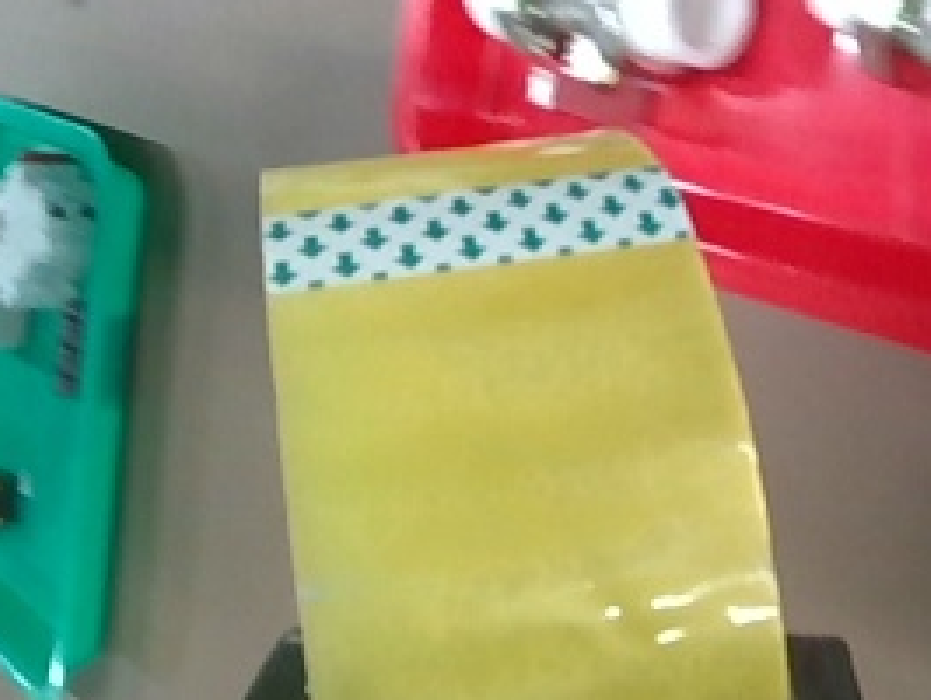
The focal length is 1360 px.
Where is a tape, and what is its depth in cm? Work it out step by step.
Location: (519, 453)
Opposite edges: (298, 599), (769, 534)
Apparent size = √((769 - 298)² + (599 - 534)²) = 475 px
Physical size ≈ 4.6 cm
Depth = focal length × physical size / apparent size = 1360 × 4.6 / 475 = 13.2 cm
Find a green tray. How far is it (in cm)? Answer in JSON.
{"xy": [19, 586], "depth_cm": 84.7}
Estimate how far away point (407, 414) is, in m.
0.137
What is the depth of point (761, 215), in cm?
44.1
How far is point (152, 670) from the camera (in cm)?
73.7
